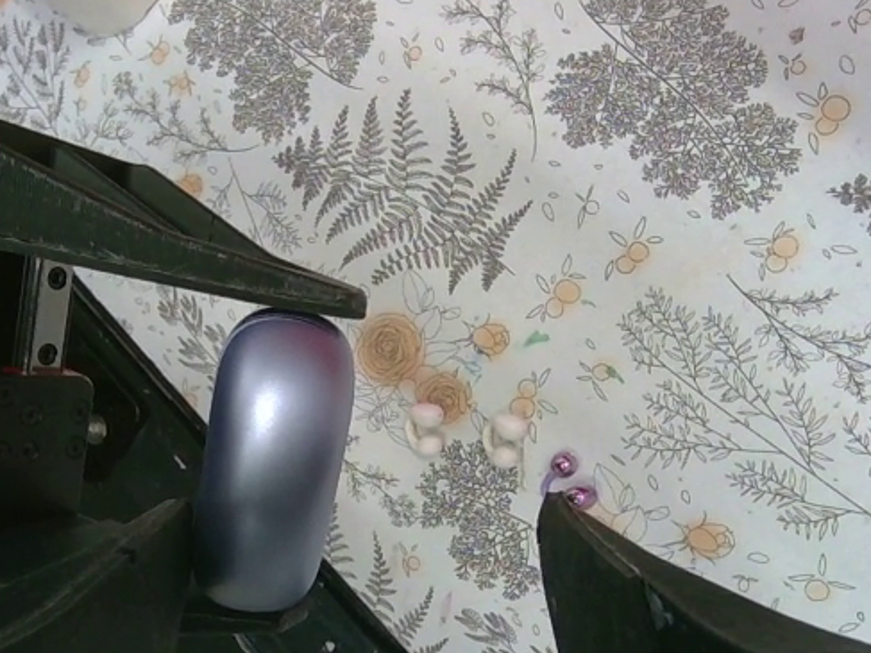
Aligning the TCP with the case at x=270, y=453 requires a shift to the left.
